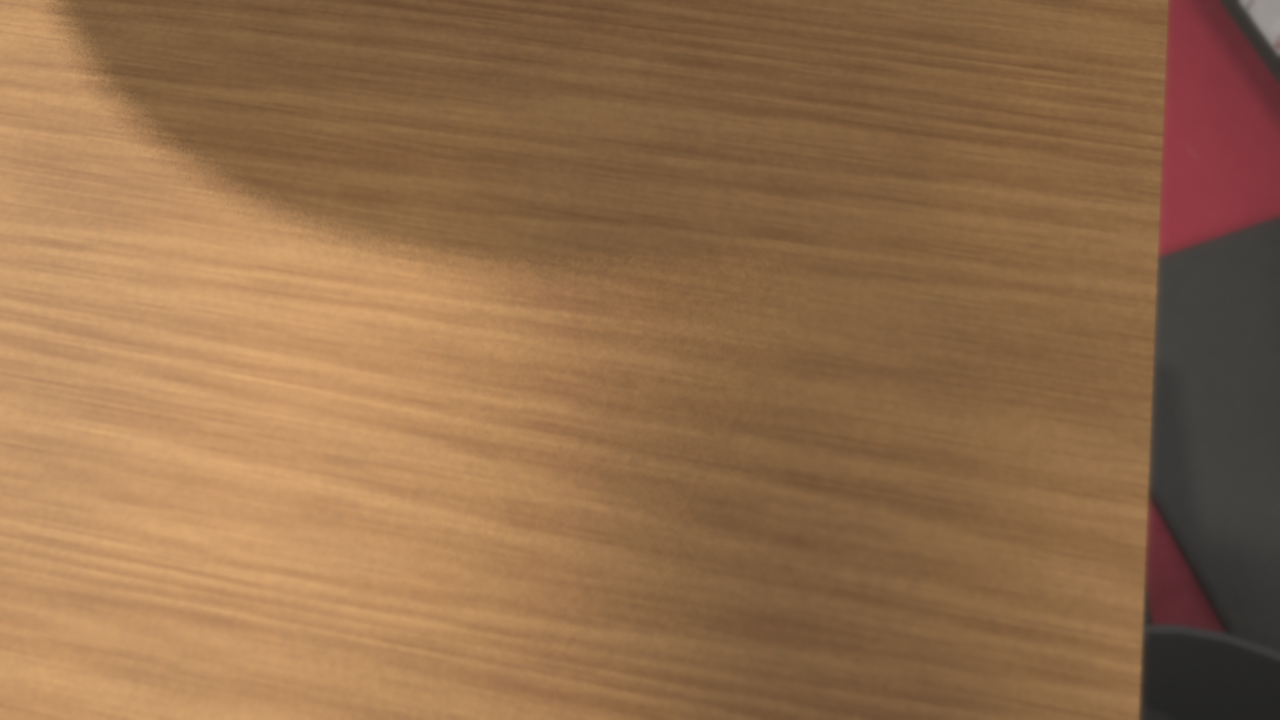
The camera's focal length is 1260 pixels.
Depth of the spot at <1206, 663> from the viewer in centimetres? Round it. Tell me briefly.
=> About 50 centimeters.
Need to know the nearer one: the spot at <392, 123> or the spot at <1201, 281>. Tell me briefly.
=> Closer: the spot at <392, 123>
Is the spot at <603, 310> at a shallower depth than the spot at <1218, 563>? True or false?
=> true
